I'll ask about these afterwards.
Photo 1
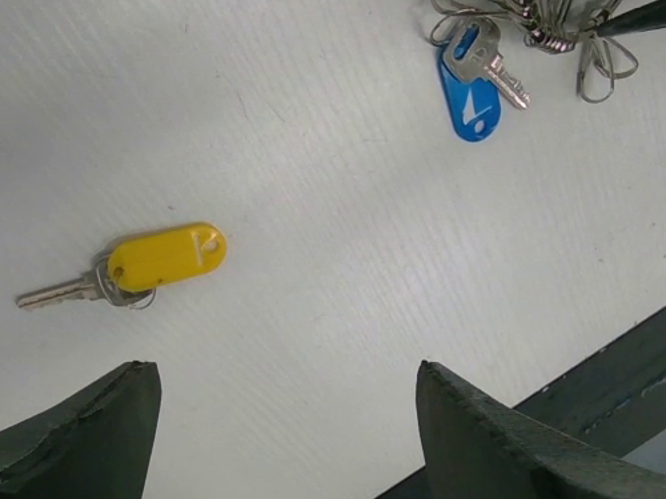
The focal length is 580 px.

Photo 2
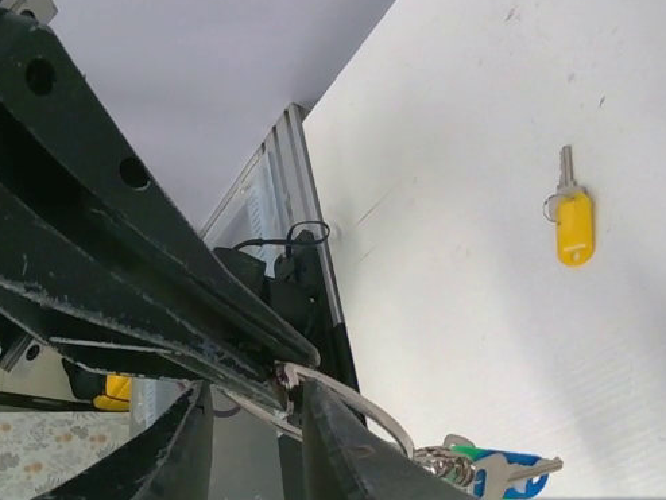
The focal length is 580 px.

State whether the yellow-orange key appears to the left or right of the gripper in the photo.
right

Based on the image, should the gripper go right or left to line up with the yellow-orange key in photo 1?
left

